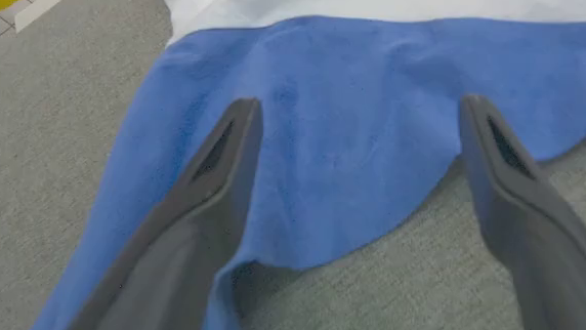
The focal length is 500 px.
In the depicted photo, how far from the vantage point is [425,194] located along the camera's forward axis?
0.510 ft

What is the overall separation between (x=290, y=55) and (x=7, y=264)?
0.144 metres

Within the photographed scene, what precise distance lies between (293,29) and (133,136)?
73 millimetres

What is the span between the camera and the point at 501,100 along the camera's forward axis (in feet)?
0.500

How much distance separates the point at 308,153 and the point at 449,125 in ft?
0.160

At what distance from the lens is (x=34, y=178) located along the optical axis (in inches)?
9.37

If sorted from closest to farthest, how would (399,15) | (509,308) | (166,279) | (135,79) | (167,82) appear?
(166,279) → (509,308) → (399,15) → (167,82) → (135,79)

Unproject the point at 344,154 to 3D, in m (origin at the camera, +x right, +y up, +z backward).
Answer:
(0.017, 0.004, -0.171)

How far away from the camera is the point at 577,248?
0.067 metres

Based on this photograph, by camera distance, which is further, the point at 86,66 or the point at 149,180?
the point at 86,66

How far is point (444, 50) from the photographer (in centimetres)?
16.4

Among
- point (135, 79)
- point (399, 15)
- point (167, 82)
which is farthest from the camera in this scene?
point (135, 79)

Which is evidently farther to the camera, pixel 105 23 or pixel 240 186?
pixel 105 23

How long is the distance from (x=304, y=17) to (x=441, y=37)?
56 millimetres

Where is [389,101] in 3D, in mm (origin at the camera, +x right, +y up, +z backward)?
(33, 22, -170)

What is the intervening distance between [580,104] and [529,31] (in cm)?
3.1

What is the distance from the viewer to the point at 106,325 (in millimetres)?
68

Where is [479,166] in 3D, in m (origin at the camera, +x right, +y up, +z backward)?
(0.033, 0.000, -0.086)

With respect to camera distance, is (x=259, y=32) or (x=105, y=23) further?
(x=105, y=23)

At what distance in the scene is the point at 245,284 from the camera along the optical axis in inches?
6.70

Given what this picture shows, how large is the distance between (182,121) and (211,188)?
4.73 inches

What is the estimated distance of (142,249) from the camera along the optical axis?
0.252 ft

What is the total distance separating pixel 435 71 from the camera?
0.163 metres
